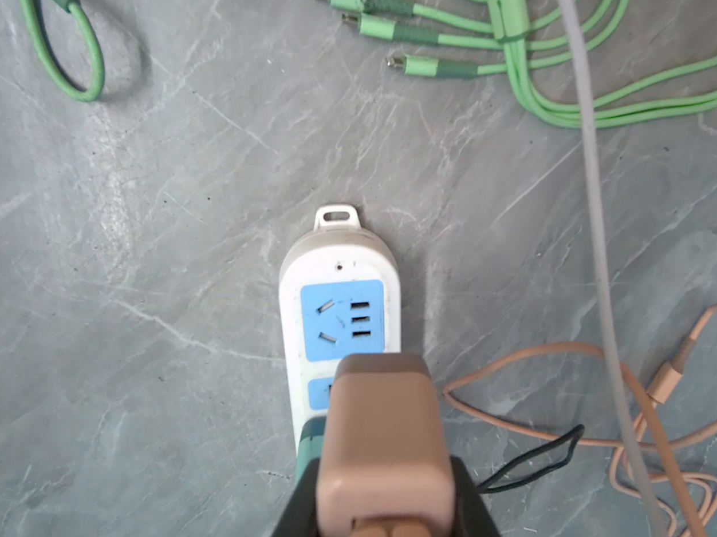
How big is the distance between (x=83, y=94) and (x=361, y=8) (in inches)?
4.16

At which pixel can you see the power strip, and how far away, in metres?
[341, 258], 0.156 metres

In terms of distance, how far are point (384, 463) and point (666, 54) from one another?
8.21 inches

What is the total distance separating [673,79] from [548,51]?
66 millimetres

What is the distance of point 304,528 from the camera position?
73 millimetres

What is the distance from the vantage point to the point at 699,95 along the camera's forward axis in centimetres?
17.1

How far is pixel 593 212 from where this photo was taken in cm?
18.8

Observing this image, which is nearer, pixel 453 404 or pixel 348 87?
pixel 348 87

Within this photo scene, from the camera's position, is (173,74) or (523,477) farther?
(523,477)

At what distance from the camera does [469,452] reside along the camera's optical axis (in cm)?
23.4

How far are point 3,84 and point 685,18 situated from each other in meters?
0.28

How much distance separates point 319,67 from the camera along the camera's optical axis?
6.22 inches

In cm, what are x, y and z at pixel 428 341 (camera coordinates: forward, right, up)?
(20.6, 3.9, -3.6)

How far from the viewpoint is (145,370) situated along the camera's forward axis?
198 millimetres

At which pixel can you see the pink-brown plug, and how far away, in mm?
[383, 418], 84 mm

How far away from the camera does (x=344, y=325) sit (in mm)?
166

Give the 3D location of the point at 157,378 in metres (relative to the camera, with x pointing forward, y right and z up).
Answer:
(0.200, -0.098, -0.050)

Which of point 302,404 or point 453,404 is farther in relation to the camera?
point 453,404

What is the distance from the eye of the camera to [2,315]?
183 mm
